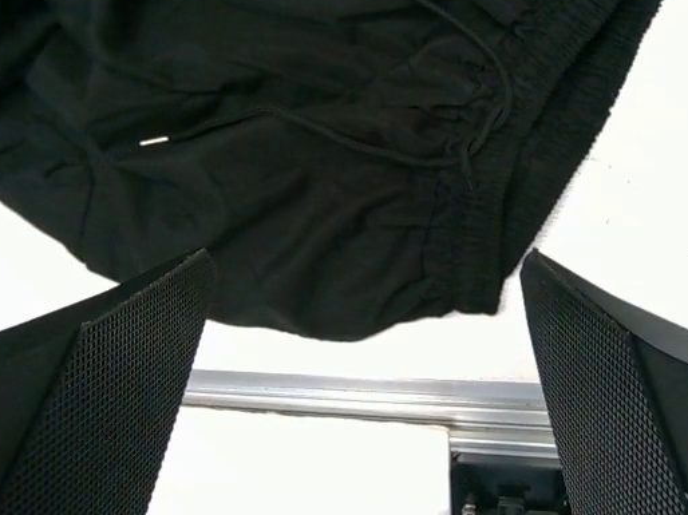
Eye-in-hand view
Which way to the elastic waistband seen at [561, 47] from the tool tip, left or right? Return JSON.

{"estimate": "right"}

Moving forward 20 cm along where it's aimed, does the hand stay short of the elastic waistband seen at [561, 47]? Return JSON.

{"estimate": false}

